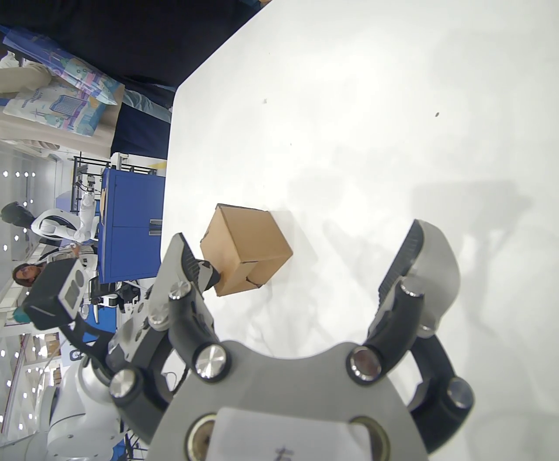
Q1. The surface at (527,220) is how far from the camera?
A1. 5.3 in

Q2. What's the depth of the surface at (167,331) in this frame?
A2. 2.9 in

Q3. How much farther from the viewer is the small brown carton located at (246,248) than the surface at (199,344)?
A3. 7.0 in

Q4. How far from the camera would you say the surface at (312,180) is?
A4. 10.3 in

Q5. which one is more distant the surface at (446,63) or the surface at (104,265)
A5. the surface at (104,265)

